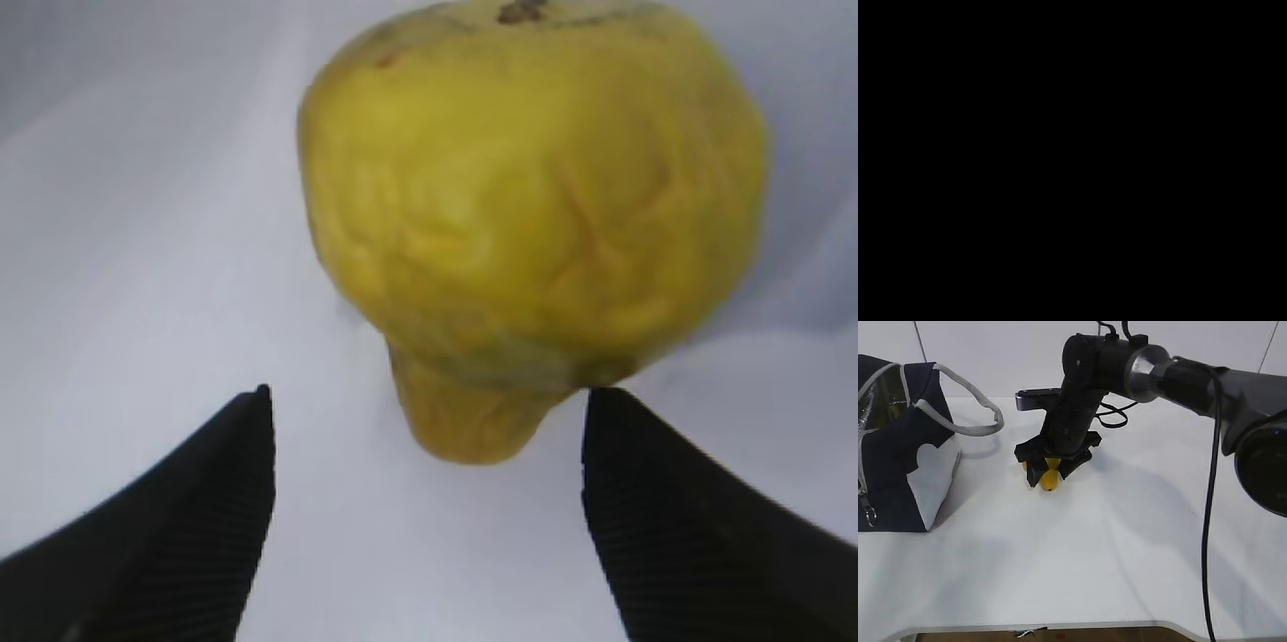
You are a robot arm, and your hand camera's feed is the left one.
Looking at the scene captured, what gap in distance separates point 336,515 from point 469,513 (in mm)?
37

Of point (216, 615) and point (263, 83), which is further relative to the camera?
point (263, 83)

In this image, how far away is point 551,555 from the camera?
0.538ft

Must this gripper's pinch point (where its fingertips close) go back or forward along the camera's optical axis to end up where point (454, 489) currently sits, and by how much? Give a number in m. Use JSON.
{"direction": "forward", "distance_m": 0.048}

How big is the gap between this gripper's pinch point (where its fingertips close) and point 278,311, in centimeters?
6.9

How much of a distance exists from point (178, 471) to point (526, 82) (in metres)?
0.071

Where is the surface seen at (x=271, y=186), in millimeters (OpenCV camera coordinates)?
(-42, -29, 171)

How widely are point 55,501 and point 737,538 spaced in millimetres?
200

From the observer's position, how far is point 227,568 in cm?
9.6

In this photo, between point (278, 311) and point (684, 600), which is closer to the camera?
point (684, 600)

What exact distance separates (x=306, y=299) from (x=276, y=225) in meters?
0.021

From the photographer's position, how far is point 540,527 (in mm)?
164

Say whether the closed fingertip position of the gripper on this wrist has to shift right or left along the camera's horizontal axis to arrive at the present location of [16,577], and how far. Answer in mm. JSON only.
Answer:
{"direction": "left", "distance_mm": 40}

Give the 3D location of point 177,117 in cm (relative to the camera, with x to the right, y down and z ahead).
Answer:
(-6.7, -4.7, 17.4)

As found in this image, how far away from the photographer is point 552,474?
0.162m

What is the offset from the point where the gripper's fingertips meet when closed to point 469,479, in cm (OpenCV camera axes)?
(1.1, 2.1, 4.7)

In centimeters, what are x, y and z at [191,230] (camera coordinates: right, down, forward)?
(-6.5, -1.8, 17.7)

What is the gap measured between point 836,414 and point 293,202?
0.137m

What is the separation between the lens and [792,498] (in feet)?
0.489

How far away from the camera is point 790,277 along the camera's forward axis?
0.472 feet

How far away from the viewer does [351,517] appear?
178 millimetres

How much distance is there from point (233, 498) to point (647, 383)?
0.097 metres

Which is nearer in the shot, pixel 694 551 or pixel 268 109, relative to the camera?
pixel 694 551

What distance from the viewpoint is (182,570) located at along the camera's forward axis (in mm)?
79

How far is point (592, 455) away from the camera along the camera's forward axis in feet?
0.373
